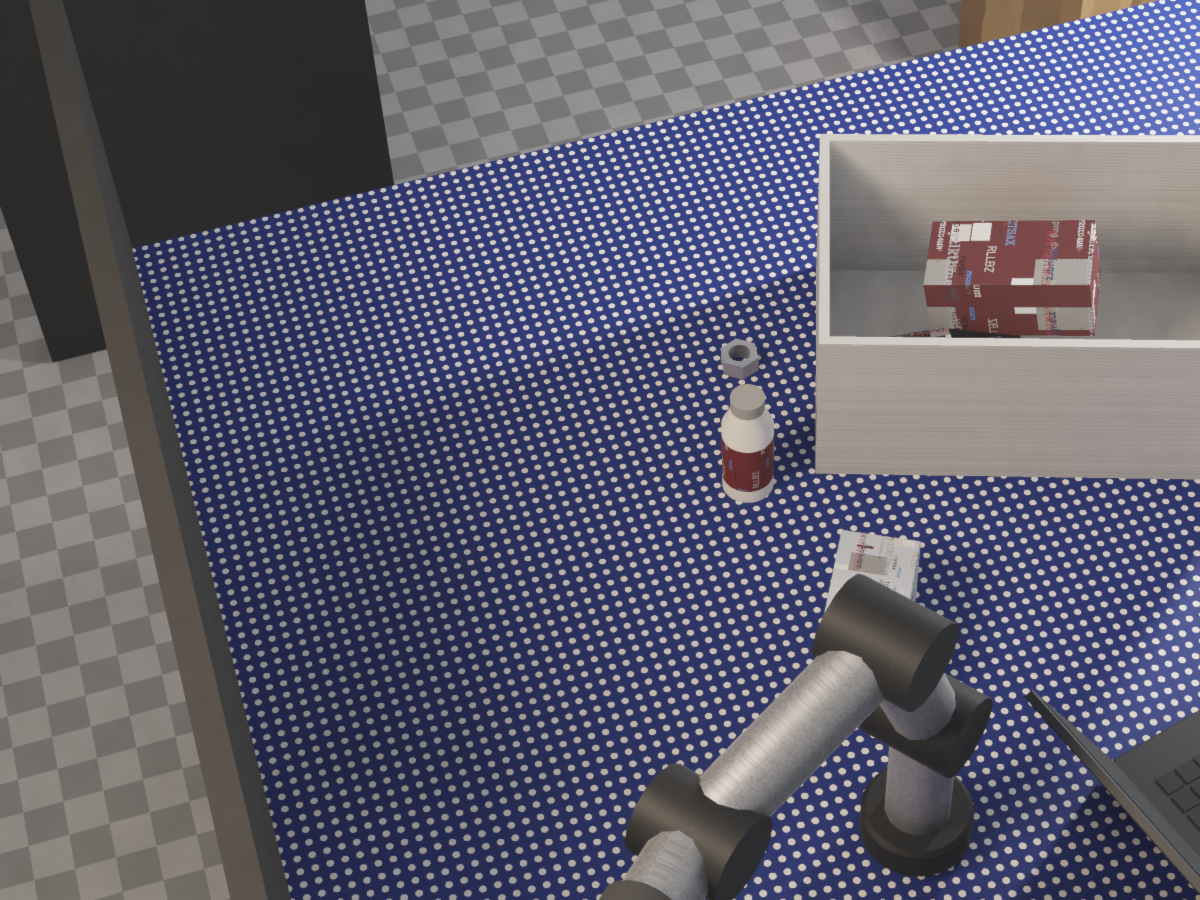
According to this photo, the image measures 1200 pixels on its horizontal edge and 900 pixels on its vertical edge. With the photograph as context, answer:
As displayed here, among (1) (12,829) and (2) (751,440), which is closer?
(2) (751,440)

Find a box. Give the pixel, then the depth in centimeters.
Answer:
(1014, 277), 205.1 centimeters

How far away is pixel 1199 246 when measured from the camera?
220.9cm

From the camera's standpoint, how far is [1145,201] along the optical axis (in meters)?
2.17

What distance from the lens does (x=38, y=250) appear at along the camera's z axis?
3.16m

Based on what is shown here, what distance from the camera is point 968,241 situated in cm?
208.8

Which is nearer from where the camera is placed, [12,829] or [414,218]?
[414,218]

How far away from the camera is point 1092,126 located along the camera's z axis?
7.810ft

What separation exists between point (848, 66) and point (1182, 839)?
2037 millimetres

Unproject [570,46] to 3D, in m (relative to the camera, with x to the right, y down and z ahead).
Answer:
(-0.046, -0.634, 3.704)

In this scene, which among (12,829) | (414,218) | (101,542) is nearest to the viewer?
(414,218)

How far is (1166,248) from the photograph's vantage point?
87.16 inches

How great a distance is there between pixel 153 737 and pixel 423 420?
0.91 m

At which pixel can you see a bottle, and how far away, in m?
(747, 446), 2.029 m

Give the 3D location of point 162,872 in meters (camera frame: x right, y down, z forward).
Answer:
(-0.515, 0.497, 2.774)

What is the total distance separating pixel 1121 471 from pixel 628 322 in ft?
1.58

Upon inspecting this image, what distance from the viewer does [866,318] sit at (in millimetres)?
2221

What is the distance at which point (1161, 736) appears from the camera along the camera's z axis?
6.216 feet

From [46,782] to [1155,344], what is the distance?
60.34 inches
